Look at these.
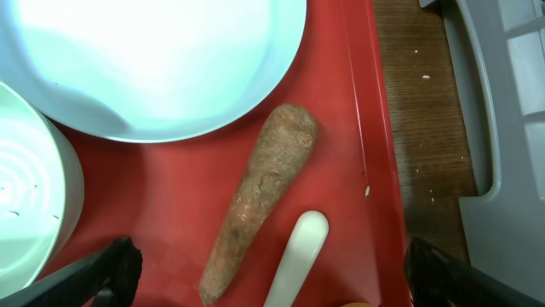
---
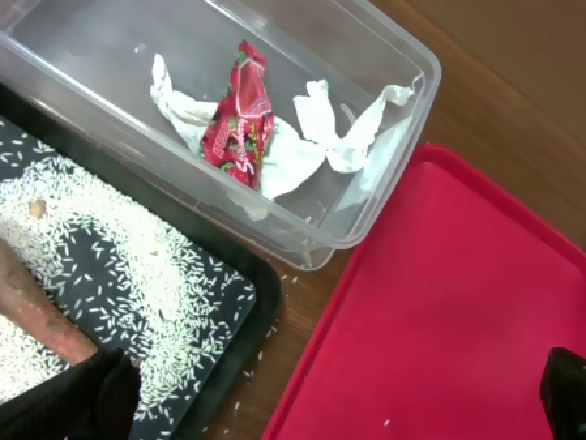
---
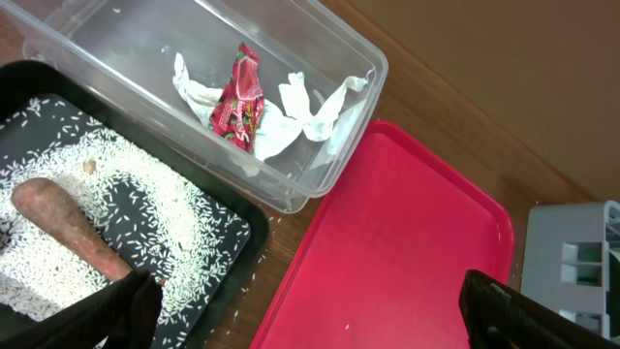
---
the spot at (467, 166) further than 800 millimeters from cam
no
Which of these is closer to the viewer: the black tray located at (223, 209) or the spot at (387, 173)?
the black tray located at (223, 209)
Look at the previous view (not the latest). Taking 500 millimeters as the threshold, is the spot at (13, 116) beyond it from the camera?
no
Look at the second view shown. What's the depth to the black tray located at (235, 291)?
around 342 millimeters
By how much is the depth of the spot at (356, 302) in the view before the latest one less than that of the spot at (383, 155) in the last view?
63 millimeters
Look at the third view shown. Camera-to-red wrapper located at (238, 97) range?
around 349 millimeters
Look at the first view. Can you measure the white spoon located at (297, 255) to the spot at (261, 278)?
around 28 millimeters
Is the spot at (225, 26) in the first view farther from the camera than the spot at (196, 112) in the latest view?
no
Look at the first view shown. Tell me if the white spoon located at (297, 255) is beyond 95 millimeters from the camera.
yes
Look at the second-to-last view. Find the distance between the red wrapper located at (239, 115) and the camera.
around 353 millimeters
